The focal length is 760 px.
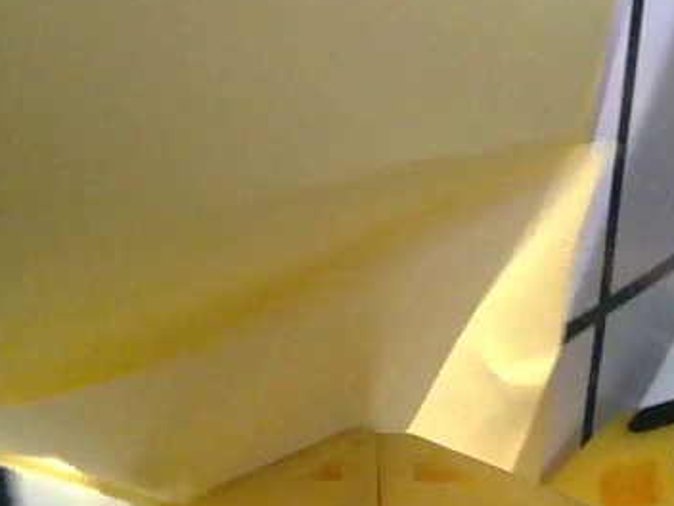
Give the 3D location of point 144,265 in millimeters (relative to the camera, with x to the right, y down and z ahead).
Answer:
(-17, 1, 67)

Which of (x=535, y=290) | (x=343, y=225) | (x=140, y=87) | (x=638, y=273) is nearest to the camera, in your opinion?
(x=140, y=87)

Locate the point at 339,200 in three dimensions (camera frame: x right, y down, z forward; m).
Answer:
(0.000, -0.006, 0.081)

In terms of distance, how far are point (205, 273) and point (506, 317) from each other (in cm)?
5.5

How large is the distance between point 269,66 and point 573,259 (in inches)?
2.75

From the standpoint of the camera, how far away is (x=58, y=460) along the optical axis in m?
0.067

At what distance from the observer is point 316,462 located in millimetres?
84

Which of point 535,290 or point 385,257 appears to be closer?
point 385,257

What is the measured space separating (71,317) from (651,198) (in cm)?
10.7

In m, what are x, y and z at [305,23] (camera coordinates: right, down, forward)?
(-0.003, -0.022, 0.070)

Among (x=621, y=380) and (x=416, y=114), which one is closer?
(x=416, y=114)

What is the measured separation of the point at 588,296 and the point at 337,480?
0.066 m

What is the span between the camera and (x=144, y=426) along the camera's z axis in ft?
0.237

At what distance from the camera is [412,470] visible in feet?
0.268

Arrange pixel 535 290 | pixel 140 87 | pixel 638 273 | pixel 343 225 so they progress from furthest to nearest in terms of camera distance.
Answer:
pixel 638 273 → pixel 535 290 → pixel 343 225 → pixel 140 87

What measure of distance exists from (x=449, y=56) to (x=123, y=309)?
0.046 m

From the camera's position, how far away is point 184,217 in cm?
6.8

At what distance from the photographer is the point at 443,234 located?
0.095m

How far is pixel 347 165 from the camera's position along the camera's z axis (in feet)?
0.261

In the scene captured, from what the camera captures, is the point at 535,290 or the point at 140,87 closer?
the point at 140,87

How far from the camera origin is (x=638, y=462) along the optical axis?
0.419 feet

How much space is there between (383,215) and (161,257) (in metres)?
0.028

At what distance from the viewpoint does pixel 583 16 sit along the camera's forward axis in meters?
0.102
